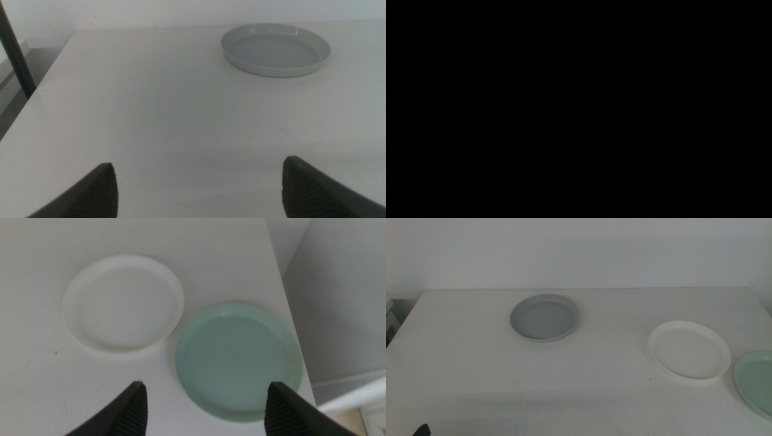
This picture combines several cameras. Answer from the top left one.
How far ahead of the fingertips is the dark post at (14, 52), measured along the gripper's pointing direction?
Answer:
0.274 m
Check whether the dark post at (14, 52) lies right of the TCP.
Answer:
no
